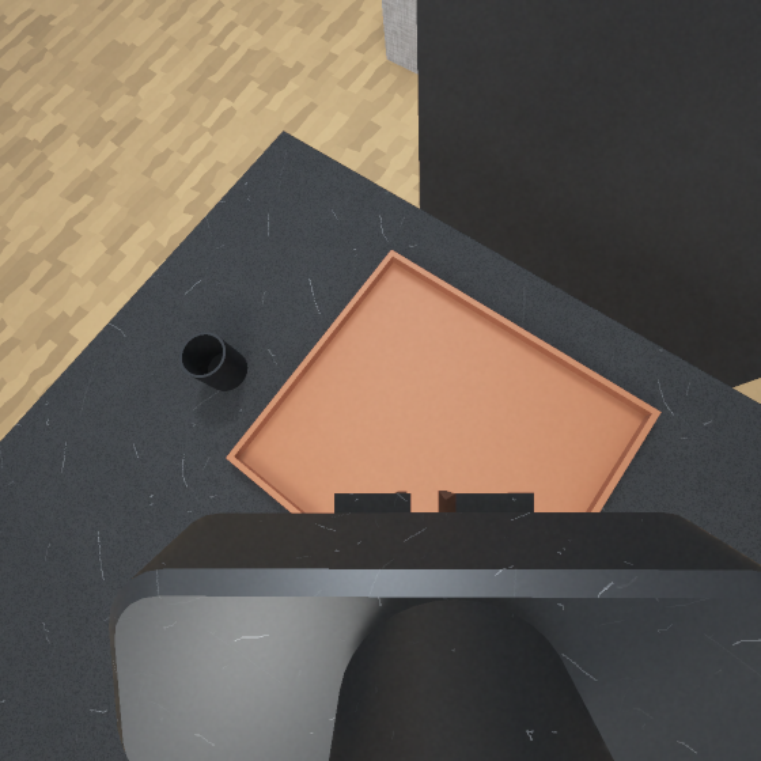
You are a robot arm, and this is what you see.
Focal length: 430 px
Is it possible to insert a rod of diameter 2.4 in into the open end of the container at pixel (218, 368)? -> no
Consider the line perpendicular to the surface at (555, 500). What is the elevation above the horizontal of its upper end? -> about 90°
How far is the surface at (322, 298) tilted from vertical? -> about 90°
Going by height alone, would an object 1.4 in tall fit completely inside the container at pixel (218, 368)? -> yes
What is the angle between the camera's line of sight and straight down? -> about 16°
